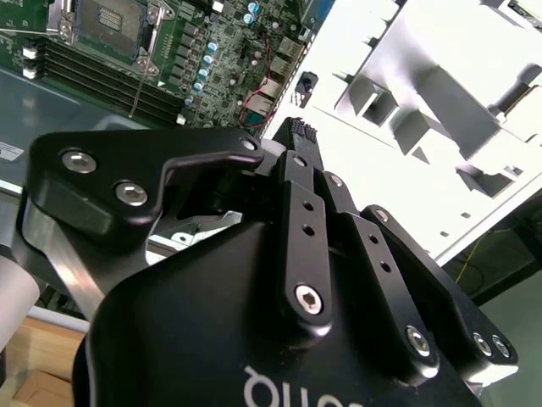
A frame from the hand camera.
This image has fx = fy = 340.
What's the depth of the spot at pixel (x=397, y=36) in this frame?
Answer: Roughly 30.9 cm
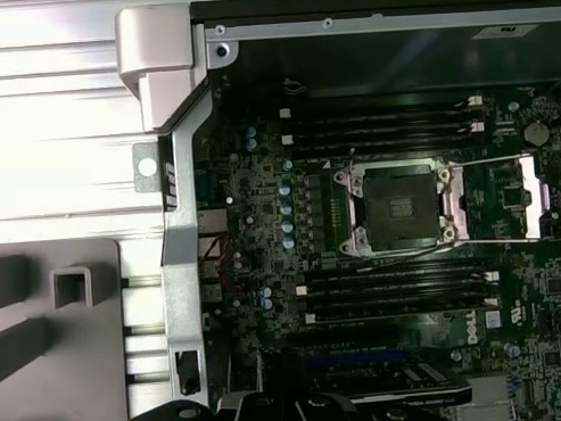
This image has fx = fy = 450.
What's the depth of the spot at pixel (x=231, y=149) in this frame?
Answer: Roughly 35.3 cm
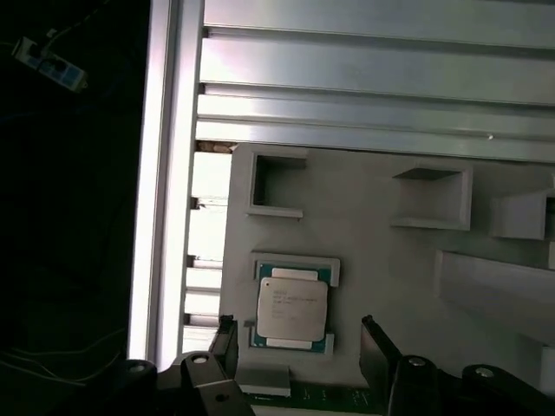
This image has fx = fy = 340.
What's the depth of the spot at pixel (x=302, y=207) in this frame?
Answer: Roughly 23.1 cm
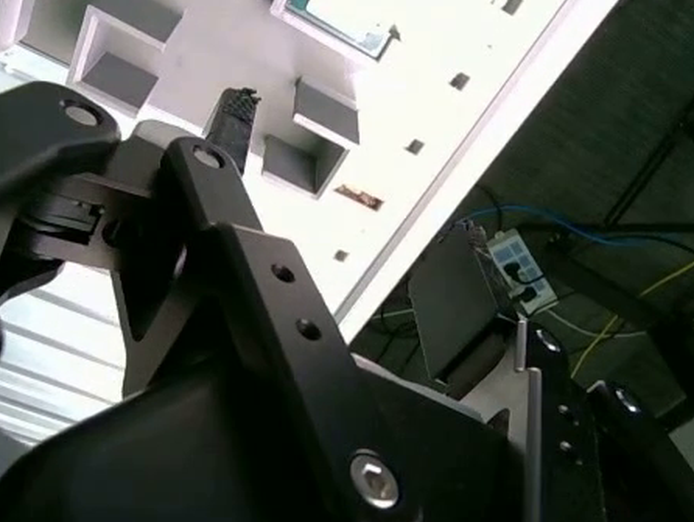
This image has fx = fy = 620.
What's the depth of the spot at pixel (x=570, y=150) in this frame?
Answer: Roughly 123.9 cm
